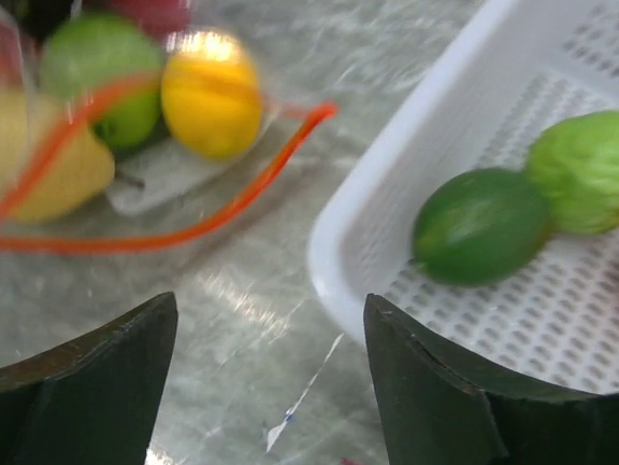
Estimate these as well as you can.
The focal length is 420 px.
Euclidean the green fruit at x=484, y=225–the yellow fruit at x=212, y=99 = 17 centimetres
the green fruit at x=484, y=225 grasp width = 8 centimetres
the green fruit at x=484, y=225 camera depth = 23 centimetres
